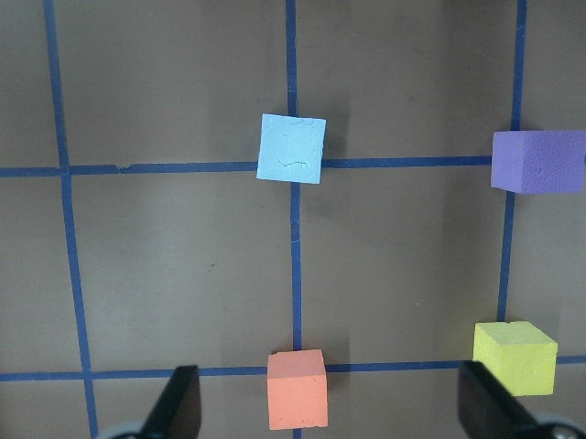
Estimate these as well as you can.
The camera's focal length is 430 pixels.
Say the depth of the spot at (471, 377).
13.5 centimeters
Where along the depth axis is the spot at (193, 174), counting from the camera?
45.8 centimeters
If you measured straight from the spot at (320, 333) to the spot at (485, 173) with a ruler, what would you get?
25.7 centimeters
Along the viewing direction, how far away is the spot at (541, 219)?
47.4 centimeters
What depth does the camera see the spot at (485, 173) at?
46.4 centimeters
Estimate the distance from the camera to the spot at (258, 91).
44.4 centimeters
